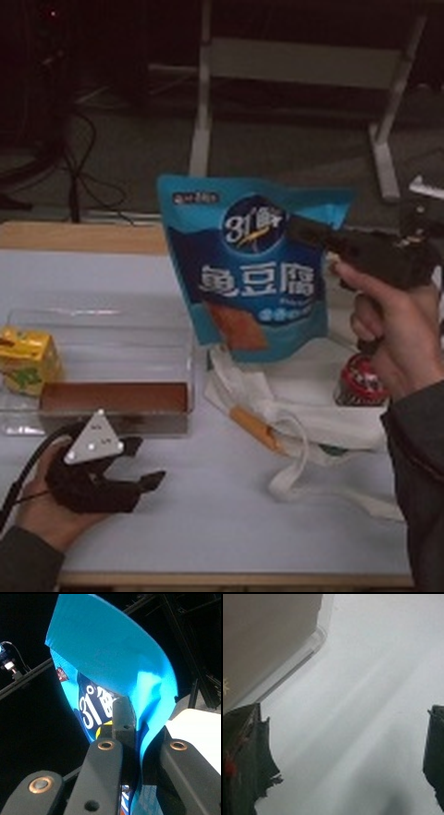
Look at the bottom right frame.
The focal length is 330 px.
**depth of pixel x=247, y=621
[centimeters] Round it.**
around 10 cm

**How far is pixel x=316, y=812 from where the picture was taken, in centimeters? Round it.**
around 11 cm

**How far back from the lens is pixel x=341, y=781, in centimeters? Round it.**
around 12 cm

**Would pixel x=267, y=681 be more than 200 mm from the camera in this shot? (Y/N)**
N

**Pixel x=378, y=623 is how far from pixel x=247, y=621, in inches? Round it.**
around 3 in

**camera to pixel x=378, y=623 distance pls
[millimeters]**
around 172 mm

